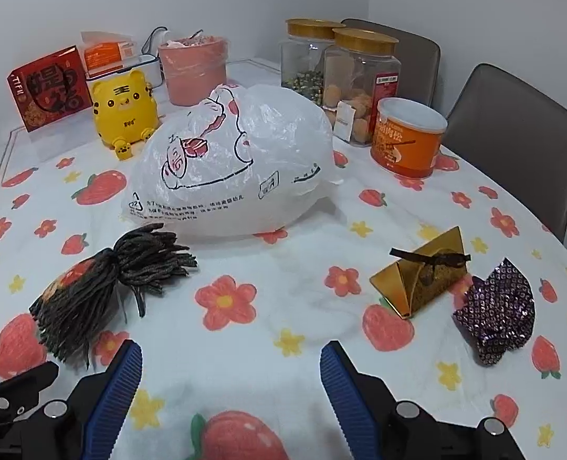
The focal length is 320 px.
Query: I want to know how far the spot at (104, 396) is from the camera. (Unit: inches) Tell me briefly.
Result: From the viewpoint of this photo, the spot at (104, 396) is 3 in away.
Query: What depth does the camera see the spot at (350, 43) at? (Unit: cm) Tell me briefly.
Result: In camera coordinates, the spot at (350, 43) has a depth of 40 cm.
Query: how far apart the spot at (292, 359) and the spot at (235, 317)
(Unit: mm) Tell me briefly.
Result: distance from the spot at (292, 359) to the spot at (235, 317) is roughly 61 mm
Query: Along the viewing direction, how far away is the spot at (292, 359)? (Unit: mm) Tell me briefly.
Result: In this image, the depth of the spot at (292, 359) is roughly 237 mm.
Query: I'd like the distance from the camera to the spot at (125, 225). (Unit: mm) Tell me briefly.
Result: The range from the camera to the spot at (125, 225) is 337 mm.
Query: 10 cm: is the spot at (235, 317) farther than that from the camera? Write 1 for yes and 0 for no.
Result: 1
